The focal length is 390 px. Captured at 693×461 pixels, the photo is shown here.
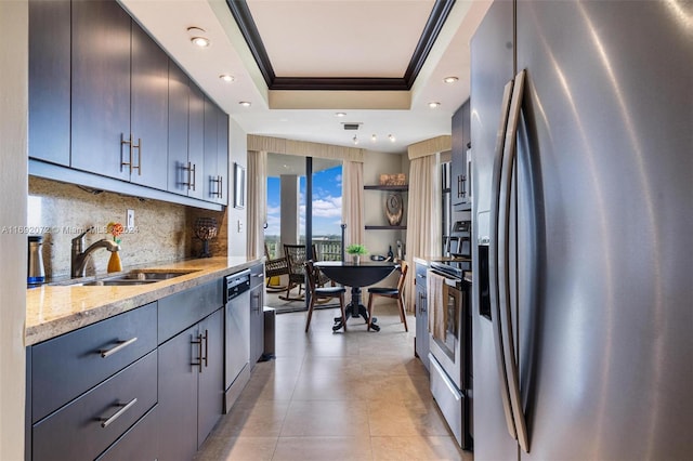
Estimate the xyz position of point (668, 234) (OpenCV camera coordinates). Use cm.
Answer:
(42, 0, 51)

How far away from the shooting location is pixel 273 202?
671cm

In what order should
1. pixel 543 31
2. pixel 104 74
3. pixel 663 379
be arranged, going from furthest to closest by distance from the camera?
pixel 104 74 > pixel 543 31 > pixel 663 379

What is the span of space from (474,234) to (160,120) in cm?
197

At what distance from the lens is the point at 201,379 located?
2033 mm

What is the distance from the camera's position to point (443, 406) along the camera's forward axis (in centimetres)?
241

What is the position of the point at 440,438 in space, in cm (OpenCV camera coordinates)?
(53, 118, 221)

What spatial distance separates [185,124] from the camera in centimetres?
272

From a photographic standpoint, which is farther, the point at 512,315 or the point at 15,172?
the point at 512,315

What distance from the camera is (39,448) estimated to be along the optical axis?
0.91 meters

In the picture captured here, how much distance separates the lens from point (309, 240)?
5.95 m

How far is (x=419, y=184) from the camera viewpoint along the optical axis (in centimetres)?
583

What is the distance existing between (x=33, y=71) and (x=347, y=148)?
4859 millimetres

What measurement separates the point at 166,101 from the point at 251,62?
81 cm

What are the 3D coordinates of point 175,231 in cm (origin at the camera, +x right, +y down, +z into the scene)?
(-147, 0, 336)

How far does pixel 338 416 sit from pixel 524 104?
2.22m

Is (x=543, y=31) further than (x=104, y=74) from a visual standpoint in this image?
No

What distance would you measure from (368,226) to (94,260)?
439 cm

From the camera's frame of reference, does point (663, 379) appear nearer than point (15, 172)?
Yes

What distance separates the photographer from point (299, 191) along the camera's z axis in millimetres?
6500

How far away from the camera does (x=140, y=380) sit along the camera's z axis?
140cm

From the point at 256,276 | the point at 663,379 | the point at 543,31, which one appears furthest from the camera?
the point at 256,276

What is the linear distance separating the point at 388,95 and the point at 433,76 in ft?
2.73
